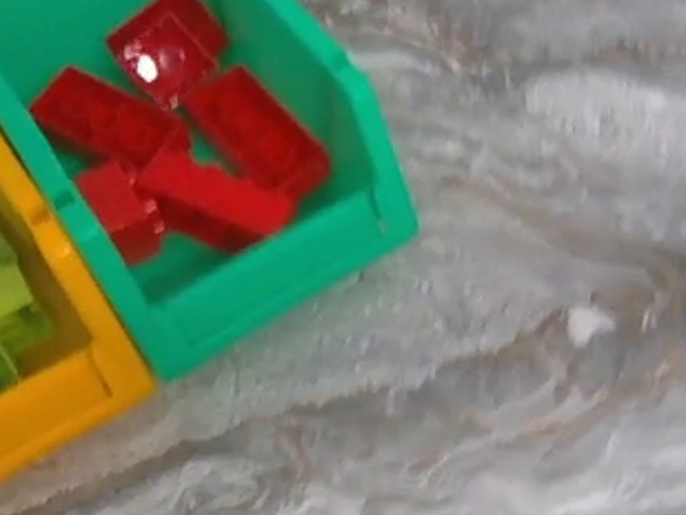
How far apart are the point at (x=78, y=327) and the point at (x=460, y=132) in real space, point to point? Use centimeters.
That's roughly 19.3 centimetres.
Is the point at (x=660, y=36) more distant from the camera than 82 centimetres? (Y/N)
N.
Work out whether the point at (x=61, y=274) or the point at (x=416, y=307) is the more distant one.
I think the point at (x=416, y=307).
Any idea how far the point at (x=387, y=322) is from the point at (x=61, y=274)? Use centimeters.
It's about 13.5 centimetres.
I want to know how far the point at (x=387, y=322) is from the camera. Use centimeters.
The point at (x=387, y=322) sits about 37.3 centimetres away.
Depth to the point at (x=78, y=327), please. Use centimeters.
Maybe 36.7 centimetres.
